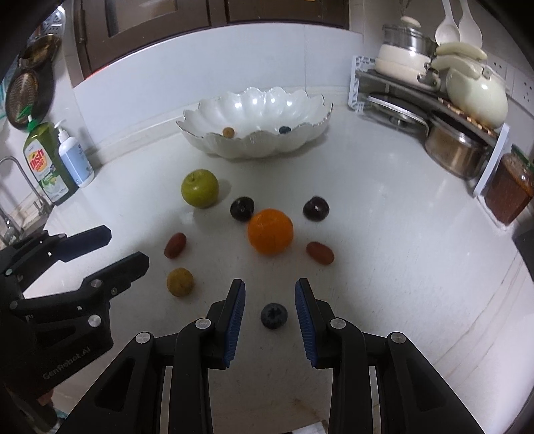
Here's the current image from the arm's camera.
Prompt: So how far away from us is the white scalloped bowl @ 254,113 in this picture in millimetres? Digits only.
Response: 422

Prompt: Please tell me whether the blueberry @ 316,210 or the dark round fruit @ 273,317 is farther from the camera.
Response: blueberry

Prompt: To pick up the orange fruit @ 269,231, how wide is it across in millimetres? Digits only.
Response: 43

Prompt: will need to grip the blueberry @ 316,210, how wide is it
I need it in millimetres. Digits only.
Response: 28

